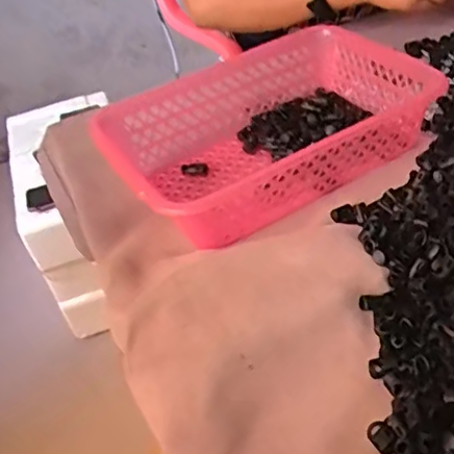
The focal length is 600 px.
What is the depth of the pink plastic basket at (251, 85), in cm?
58.2
